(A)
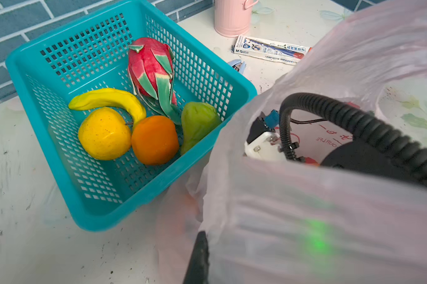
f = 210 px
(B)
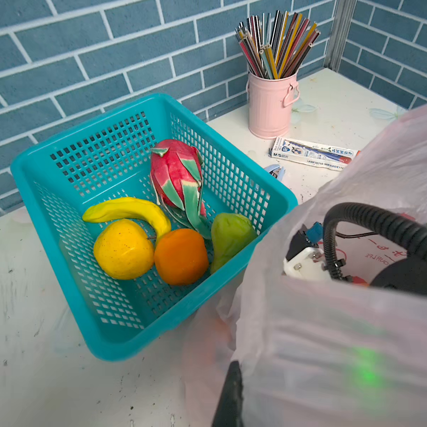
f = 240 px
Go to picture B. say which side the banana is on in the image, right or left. left
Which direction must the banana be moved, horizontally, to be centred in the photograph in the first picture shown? right
